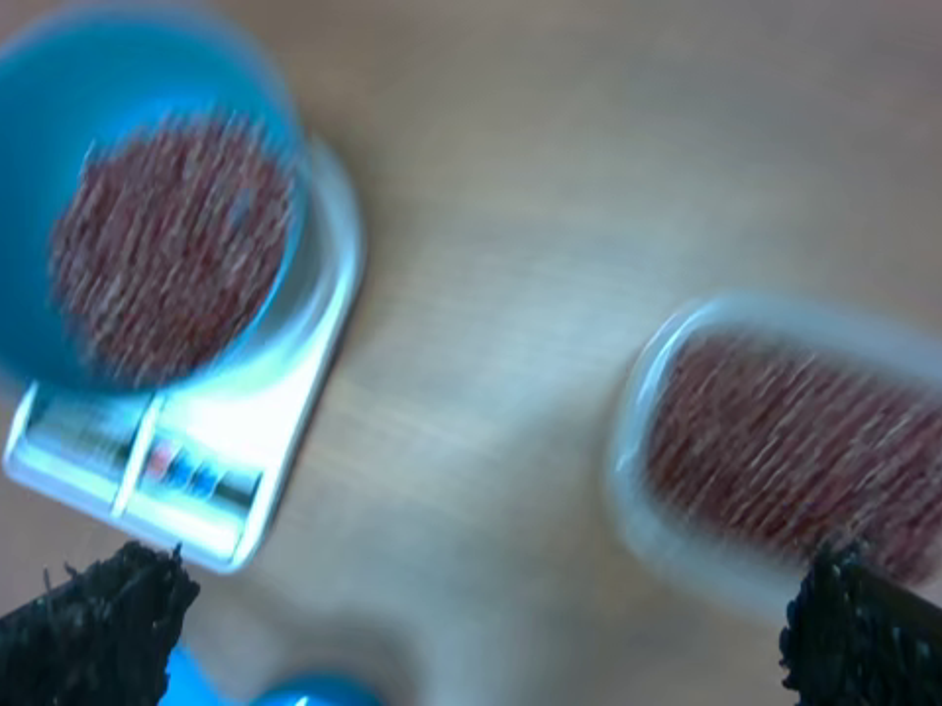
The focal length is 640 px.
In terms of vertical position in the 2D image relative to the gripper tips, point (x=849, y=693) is further down.
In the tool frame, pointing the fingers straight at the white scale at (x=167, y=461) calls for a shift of 6.9 inches left and 4.8 inches down.
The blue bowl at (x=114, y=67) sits 12.0 inches from the gripper's fingertips.
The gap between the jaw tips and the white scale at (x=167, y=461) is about 11.7 inches.
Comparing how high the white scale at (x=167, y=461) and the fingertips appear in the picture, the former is higher.
